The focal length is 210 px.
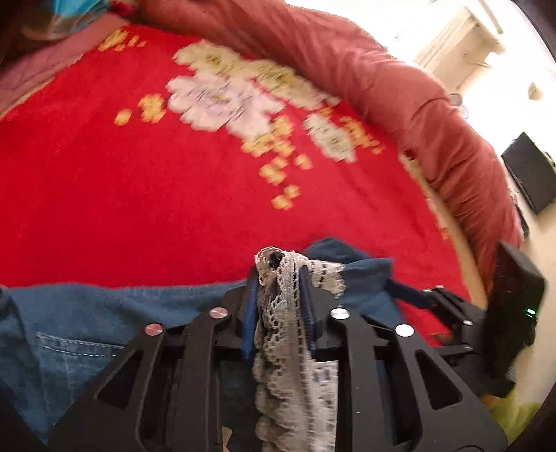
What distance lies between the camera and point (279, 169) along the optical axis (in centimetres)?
21.6

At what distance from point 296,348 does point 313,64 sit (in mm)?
521

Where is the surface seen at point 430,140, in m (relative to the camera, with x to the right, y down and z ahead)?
(0.474, -0.255, 0.502)

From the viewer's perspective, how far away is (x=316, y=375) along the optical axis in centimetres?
8.6

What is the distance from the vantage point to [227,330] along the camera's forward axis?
71mm

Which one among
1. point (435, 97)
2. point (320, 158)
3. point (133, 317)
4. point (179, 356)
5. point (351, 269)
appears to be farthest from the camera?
point (435, 97)

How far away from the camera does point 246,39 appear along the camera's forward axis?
36.7 centimetres

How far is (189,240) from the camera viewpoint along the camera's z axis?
13.5 centimetres

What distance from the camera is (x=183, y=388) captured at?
0.132ft

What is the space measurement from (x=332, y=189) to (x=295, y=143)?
0.248 ft

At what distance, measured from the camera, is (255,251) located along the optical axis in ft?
0.51

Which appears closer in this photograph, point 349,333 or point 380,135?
point 349,333

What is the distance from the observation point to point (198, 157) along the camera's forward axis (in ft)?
0.57

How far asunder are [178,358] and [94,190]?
0.13 m

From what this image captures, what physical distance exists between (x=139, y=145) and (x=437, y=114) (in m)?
0.75

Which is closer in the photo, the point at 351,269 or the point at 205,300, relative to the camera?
the point at 205,300

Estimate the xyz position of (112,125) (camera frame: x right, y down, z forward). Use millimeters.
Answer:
(-157, -92, 143)

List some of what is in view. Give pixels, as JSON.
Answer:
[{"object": "dark screen", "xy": [531, 173]}, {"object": "denim", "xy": [87, 333]}]
